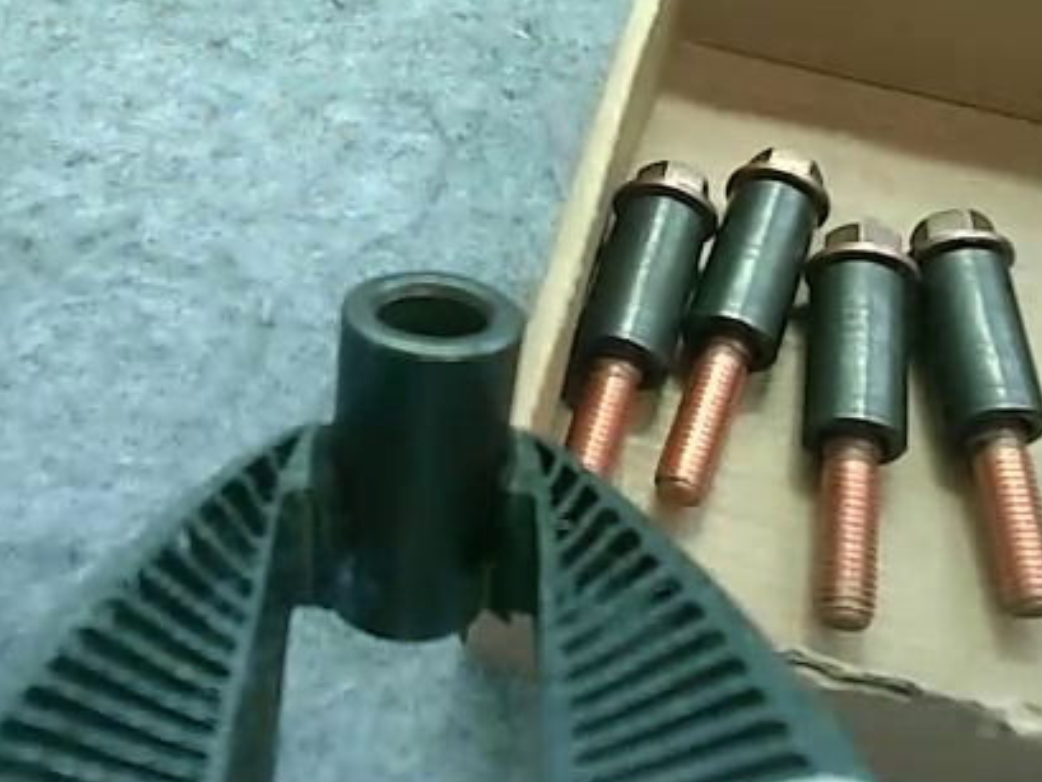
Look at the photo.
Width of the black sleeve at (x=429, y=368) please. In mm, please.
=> roughly 18 mm
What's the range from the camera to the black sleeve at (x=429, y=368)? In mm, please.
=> It's roughly 110 mm from the lens.
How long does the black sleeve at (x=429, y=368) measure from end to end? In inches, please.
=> around 1.5 in
